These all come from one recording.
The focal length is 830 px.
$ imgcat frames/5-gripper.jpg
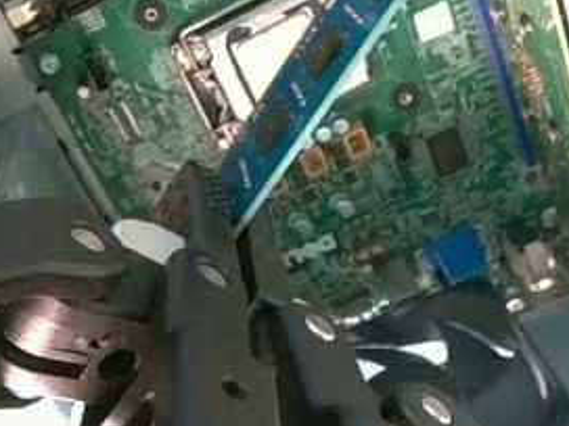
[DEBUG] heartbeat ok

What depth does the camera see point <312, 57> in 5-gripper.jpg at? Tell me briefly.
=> Estimated at 16.2 cm.
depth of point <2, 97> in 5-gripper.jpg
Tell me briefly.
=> About 32.8 cm.
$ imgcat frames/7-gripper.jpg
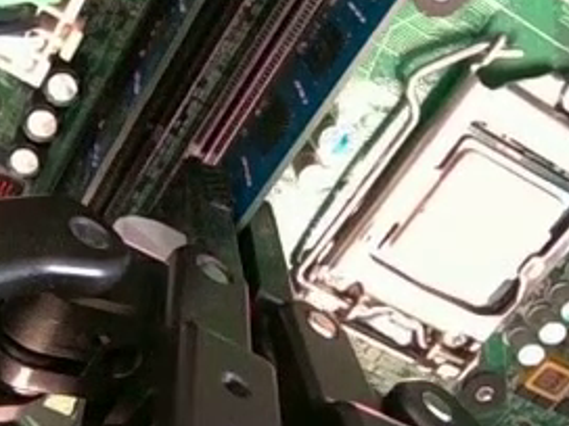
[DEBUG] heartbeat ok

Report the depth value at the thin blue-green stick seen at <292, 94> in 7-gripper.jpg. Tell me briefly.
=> I'd say 16.3 cm.
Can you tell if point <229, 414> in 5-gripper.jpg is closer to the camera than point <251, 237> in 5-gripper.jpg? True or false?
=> True.
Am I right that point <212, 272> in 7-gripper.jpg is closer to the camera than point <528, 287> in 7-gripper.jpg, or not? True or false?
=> True.
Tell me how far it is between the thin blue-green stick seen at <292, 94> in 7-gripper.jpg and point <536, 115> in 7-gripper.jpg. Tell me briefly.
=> Best guess: 5.4 cm.
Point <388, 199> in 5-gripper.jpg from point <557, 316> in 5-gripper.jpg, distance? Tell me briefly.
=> Close to 8.1 cm.
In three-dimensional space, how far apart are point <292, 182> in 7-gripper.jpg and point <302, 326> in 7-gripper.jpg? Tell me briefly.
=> Around 6.2 cm, point to point.
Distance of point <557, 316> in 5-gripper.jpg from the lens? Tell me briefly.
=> Approximately 33.9 cm.
